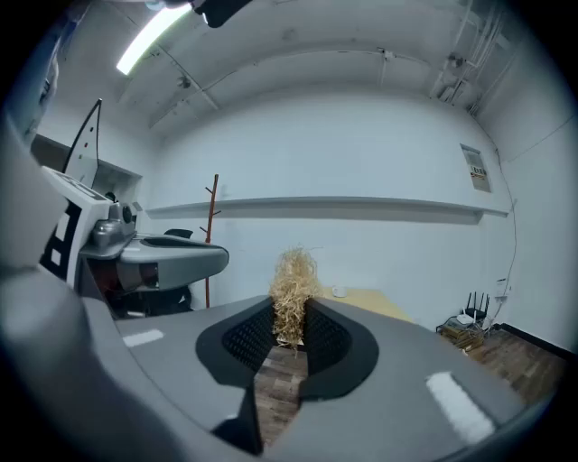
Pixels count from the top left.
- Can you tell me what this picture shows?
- A wide-angle view from a gripper holding a bundle of straw-coloured strands between its black jaws, in a white-walled room with a wooden coat stand and some grey equipment on the left.
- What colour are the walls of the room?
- White
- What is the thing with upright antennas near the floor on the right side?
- It looks like a wireless router with black antennas.
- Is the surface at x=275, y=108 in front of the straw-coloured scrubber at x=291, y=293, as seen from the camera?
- no
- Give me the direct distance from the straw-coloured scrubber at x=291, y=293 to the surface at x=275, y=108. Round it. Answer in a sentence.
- Measured point to point, the straw-coloured scrubber at x=291, y=293 and the surface at x=275, y=108 are 189 centimetres apart.
